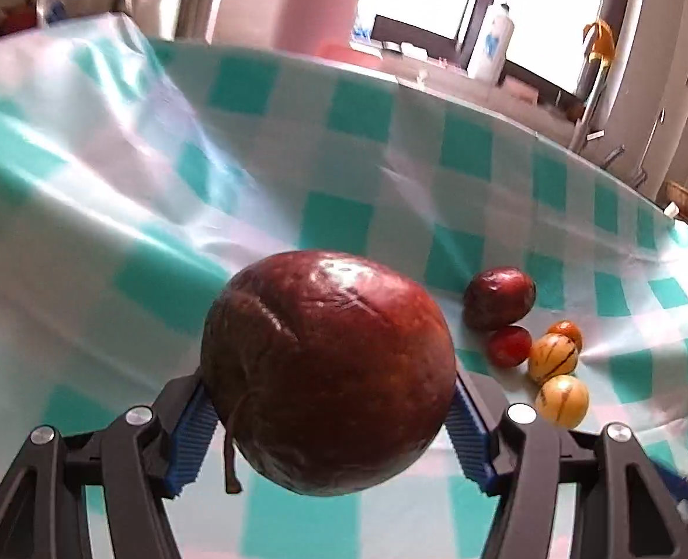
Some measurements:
[request] Point to a small red fruit.
[reply] column 509, row 346
[request] What depth does the camera see the striped yellow fruit seen at column 554, row 356 at? I need it in mm. Number only.
[reply] 248
[request] Which of pixel column 280, row 499 and pixel column 73, row 357 is at the front, depth-wise?
[reply] pixel column 73, row 357
[request] Can you tell how far pixel column 299, row 485 is from the camera? I need it in mm. Number only.
[reply] 77
[request] Find a white bottle. Give the pixel, then the depth in mm.
[reply] column 489, row 40, 745 millimeters
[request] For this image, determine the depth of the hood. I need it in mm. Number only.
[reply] Not in the image
